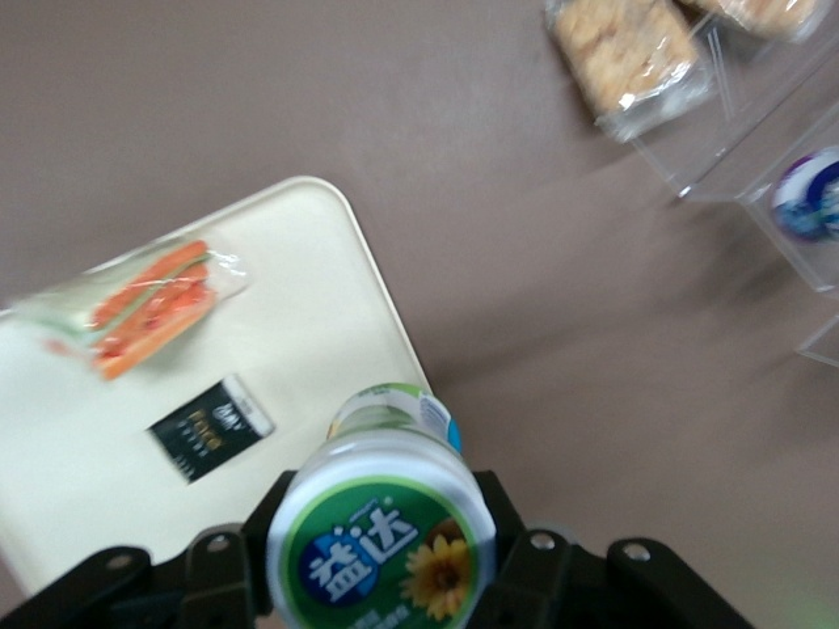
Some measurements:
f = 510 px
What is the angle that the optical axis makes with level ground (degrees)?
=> 80
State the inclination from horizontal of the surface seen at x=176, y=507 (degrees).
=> 0
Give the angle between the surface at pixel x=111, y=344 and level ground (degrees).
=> 71
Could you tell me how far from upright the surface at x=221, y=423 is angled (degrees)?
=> 88
